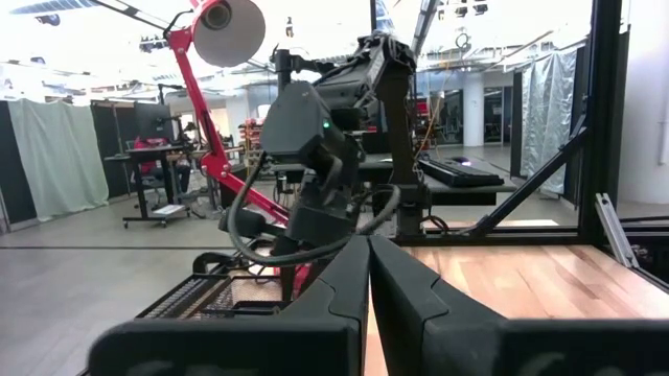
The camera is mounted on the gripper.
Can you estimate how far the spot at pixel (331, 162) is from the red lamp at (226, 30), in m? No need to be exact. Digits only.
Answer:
0.4
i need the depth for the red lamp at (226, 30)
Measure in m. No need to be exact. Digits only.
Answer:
0.6
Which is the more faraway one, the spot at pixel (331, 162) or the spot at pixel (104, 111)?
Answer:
spot at pixel (104, 111)
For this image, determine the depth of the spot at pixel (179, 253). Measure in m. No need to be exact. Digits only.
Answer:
2.6
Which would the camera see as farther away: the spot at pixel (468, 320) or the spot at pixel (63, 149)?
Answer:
spot at pixel (63, 149)
